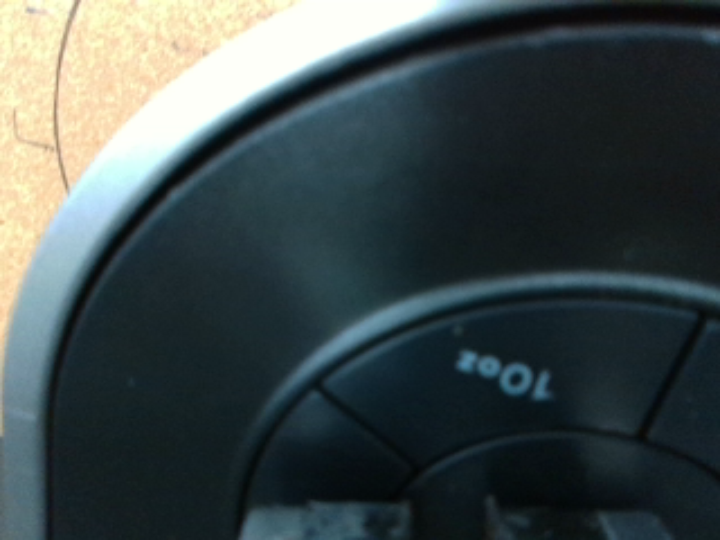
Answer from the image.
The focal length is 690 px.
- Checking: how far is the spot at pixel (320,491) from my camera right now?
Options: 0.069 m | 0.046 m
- 0.069 m
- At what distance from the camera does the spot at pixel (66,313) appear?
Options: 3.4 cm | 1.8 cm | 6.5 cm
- 6.5 cm
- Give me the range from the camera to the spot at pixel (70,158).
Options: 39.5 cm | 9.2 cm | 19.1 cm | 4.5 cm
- 39.5 cm
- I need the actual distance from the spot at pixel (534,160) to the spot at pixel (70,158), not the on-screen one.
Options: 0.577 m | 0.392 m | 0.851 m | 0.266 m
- 0.392 m
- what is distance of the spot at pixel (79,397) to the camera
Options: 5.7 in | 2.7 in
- 2.7 in
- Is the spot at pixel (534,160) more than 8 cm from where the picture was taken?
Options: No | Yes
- No
